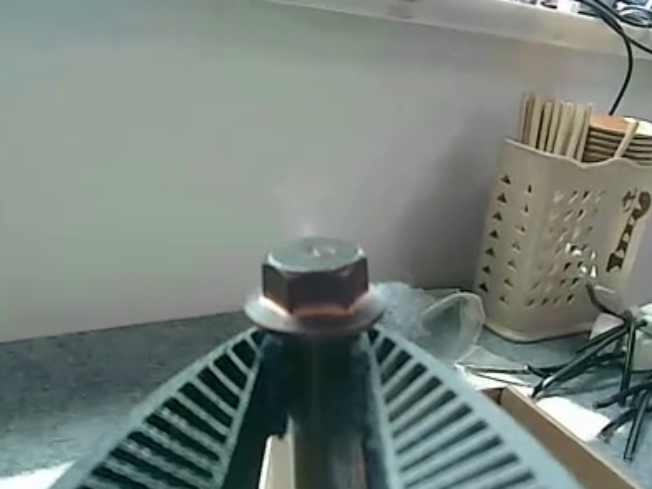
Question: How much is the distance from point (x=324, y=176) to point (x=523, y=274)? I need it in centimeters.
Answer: That's roughly 18.1 centimetres.

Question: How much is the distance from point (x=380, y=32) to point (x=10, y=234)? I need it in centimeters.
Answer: That's roughly 29.5 centimetres.

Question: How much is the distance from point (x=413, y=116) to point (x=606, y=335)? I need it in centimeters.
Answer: That's roughly 23.4 centimetres.

